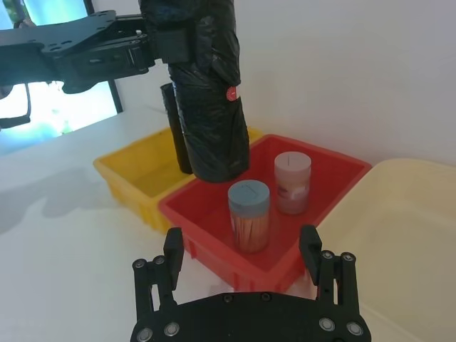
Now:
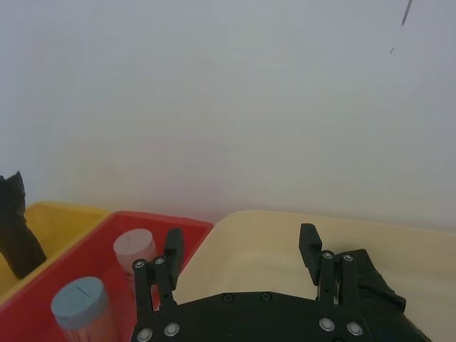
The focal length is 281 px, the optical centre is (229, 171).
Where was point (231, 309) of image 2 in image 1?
on the gripper
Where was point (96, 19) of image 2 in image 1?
out of view
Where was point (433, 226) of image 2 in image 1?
out of view
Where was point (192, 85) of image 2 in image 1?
[392, 16]
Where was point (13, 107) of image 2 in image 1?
hidden
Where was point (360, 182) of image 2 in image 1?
out of view
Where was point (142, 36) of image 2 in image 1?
out of view
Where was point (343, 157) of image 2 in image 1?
out of view
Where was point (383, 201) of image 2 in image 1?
out of view
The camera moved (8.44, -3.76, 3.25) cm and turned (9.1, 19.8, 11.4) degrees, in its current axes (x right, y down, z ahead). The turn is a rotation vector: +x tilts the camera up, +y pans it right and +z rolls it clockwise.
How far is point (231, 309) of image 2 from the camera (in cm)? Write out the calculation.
In image 1: it moves with the camera, so can't triangulate
Estimated depth ≈ 10.5 cm
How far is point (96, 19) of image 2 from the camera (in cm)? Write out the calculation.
In image 1: out of view, so can't triangulate
Estimated depth ≈ 38.8 cm
